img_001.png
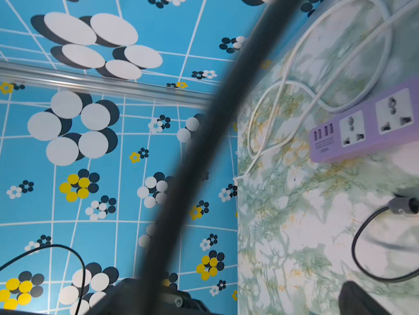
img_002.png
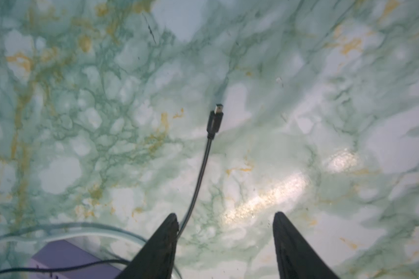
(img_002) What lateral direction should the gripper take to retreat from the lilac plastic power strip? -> right
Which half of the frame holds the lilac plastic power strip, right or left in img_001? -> right
